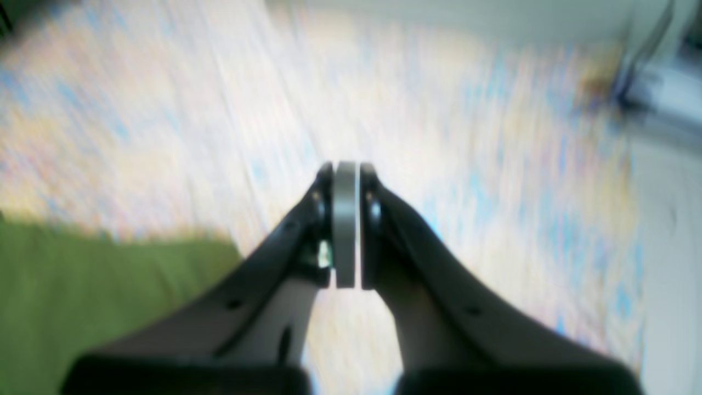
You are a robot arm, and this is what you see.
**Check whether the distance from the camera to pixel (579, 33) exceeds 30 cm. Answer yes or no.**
yes

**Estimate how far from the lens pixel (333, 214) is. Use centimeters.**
roughly 9.6 cm

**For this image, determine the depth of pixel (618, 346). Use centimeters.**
roughly 30.0 cm

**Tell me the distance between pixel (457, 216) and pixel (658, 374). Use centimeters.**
roughly 24.2 cm

